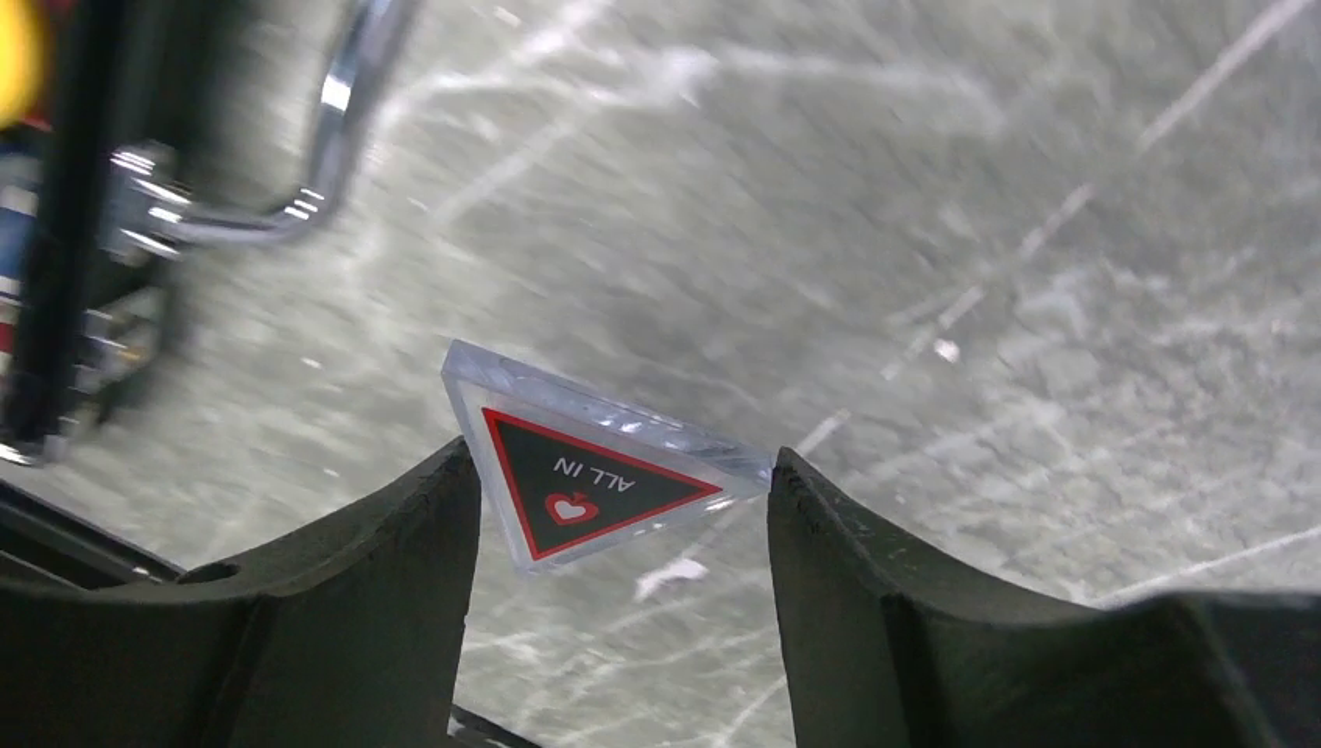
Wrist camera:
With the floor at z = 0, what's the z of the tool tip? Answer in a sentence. I'd estimate 7.4 cm.
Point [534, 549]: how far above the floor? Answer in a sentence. Its height is 8.1 cm.
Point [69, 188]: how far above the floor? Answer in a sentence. It's 3.9 cm up.
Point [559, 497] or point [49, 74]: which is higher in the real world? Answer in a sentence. Point [559, 497] is higher.
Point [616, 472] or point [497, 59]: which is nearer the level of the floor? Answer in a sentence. Point [497, 59] is lower.
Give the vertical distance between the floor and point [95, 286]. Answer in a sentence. It's 3.5 cm up.
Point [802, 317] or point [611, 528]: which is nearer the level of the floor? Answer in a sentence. It's point [802, 317].
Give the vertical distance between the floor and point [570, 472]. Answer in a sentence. Its height is 8.2 cm.
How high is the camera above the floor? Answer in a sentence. It's 19.8 cm up.
